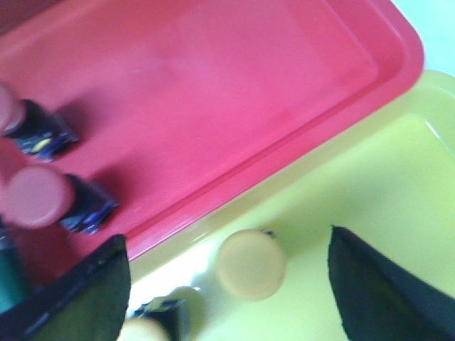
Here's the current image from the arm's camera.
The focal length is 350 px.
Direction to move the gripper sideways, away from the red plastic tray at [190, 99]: right.
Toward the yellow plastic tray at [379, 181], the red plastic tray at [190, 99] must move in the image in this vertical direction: down.
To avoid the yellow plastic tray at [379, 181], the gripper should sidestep left.
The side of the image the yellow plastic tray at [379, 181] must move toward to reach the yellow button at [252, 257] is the left.
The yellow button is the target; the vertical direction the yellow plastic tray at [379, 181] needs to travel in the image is down.
